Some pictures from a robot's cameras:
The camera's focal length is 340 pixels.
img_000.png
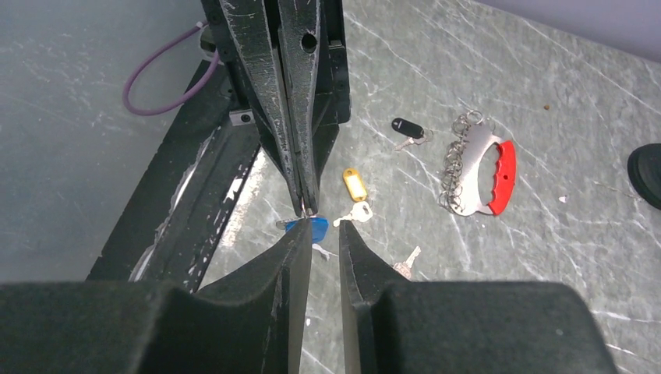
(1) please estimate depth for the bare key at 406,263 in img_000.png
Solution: 431 mm.
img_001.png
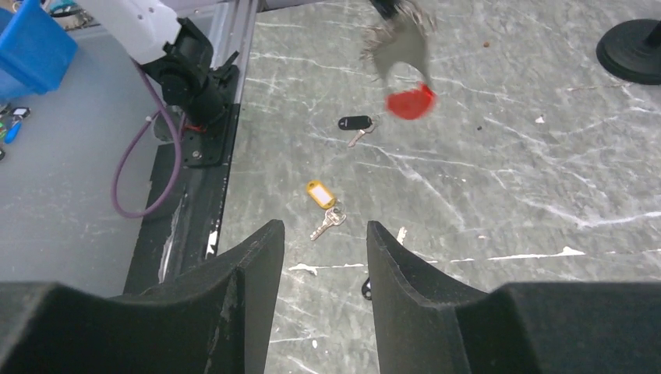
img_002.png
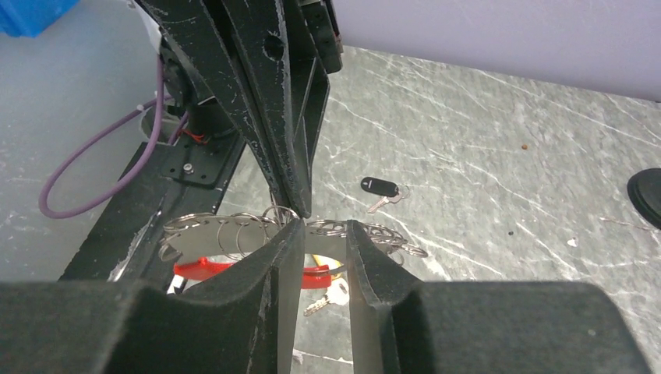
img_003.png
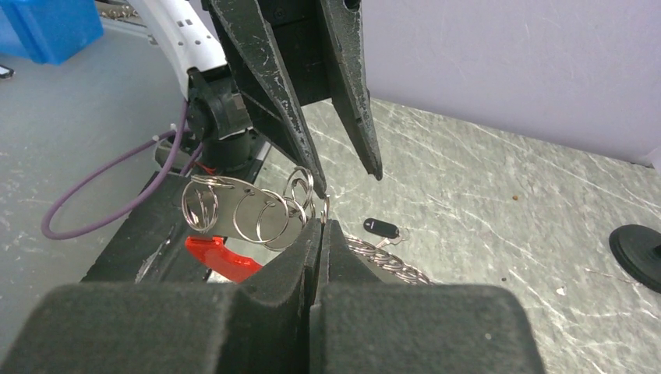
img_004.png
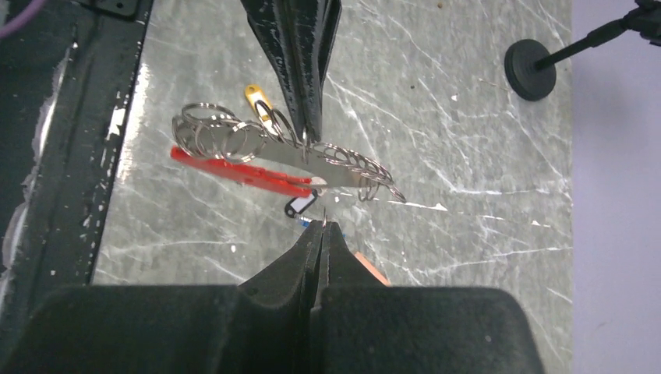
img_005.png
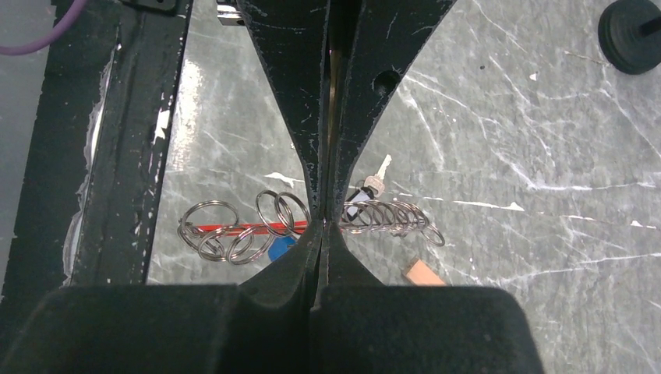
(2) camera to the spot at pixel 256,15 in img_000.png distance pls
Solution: 161 mm.
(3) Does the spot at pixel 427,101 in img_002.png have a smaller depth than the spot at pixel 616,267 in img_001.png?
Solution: No.
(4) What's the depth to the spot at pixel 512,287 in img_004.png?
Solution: 535 mm.
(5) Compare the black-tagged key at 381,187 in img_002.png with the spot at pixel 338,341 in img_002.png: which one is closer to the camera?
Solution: The spot at pixel 338,341 in img_002.png.
